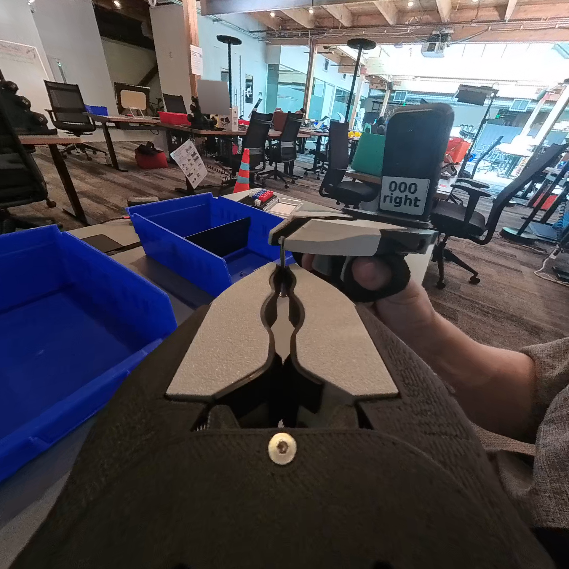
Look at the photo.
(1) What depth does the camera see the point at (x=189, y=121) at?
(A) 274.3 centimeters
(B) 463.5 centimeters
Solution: A
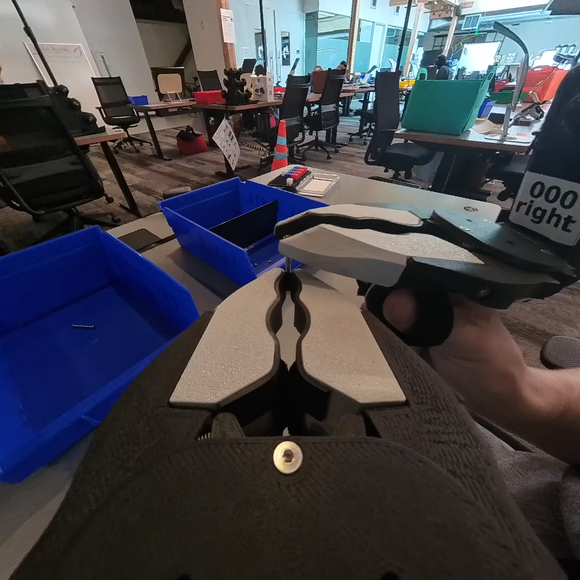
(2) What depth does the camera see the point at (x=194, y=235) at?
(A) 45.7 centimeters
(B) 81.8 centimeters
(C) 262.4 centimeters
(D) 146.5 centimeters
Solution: A
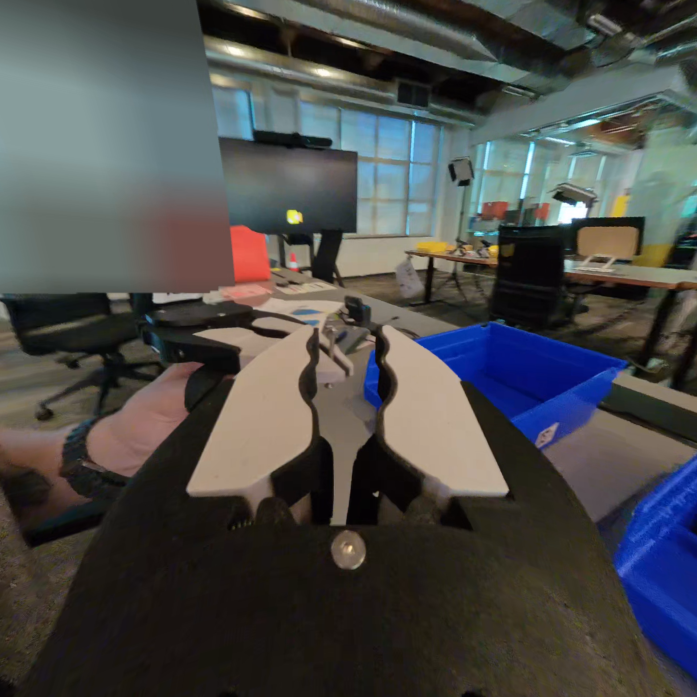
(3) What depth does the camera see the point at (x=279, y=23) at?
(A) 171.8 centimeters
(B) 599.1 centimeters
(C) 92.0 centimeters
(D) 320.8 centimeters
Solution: D
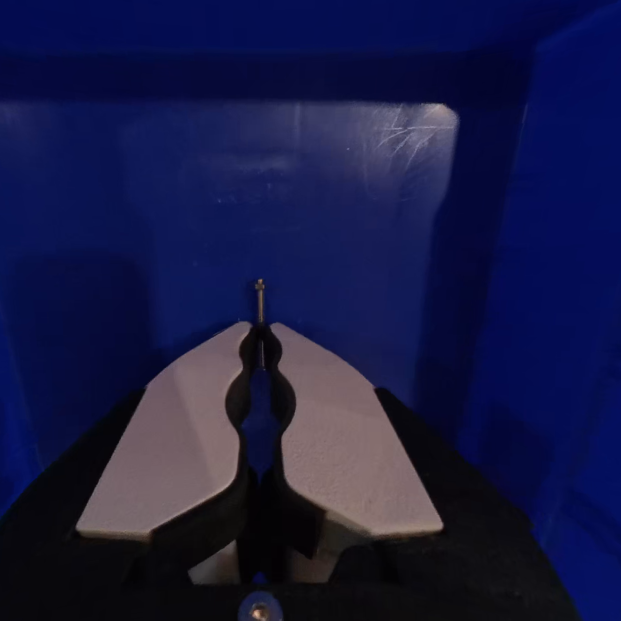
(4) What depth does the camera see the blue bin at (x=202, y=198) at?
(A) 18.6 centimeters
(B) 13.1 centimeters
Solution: B
